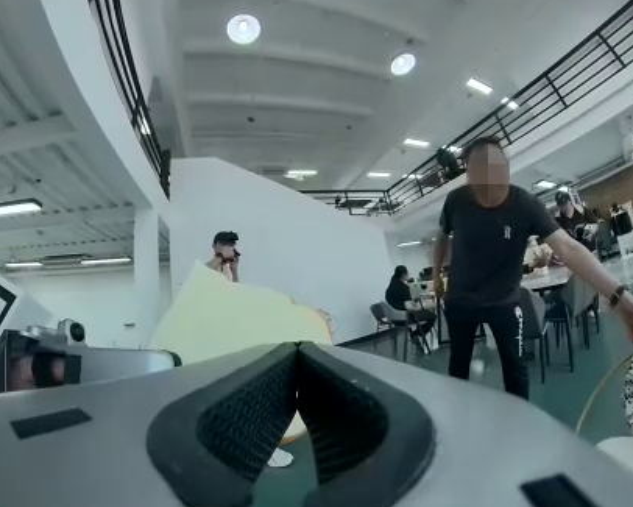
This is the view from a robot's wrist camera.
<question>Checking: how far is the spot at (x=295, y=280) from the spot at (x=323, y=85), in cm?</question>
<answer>~482 centimetres</answer>
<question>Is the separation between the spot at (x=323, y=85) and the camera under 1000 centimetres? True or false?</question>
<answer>True</answer>
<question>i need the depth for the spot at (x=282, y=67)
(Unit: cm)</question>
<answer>Around 435 centimetres.</answer>
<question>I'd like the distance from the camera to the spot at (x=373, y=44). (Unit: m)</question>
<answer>Close to 4.15 metres.</answer>
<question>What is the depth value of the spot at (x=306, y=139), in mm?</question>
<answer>About 6500 millimetres.</answer>
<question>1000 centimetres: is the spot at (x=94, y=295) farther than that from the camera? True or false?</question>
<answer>False</answer>
